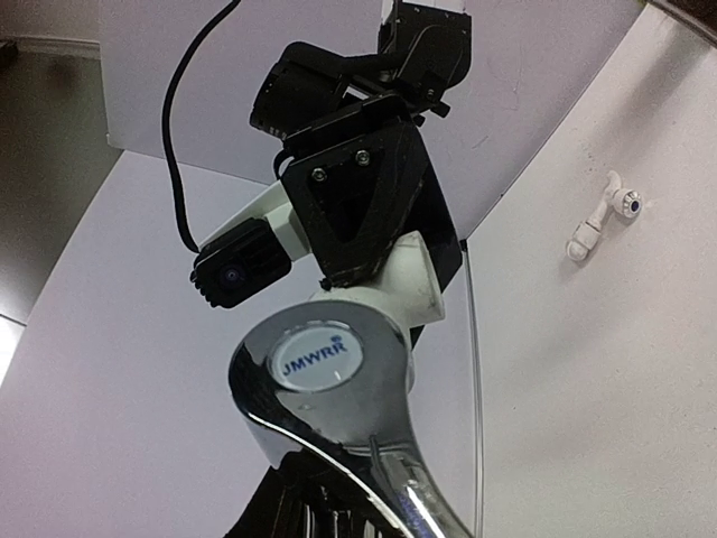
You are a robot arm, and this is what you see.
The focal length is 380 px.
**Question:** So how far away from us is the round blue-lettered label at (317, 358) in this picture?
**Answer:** Approximately 7.7 cm.

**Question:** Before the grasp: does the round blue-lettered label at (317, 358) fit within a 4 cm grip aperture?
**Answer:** Yes

